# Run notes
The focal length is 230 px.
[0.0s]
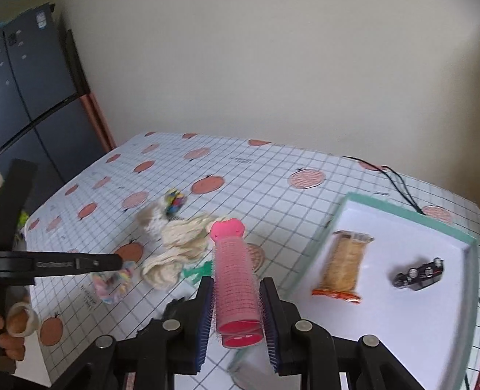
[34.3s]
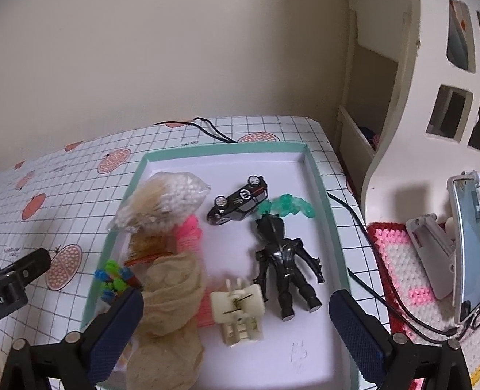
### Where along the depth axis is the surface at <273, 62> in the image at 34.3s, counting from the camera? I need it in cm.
40.9

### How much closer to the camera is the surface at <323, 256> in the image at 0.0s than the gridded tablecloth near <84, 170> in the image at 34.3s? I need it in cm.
8.7

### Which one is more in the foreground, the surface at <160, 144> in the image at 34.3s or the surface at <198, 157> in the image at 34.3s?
surface at <198, 157> in the image at 34.3s

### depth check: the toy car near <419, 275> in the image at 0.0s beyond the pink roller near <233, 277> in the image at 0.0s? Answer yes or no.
Yes.

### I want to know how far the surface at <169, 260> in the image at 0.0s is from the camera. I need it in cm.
25.2

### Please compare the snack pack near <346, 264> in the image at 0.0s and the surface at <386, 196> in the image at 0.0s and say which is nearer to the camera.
snack pack near <346, 264> in the image at 0.0s

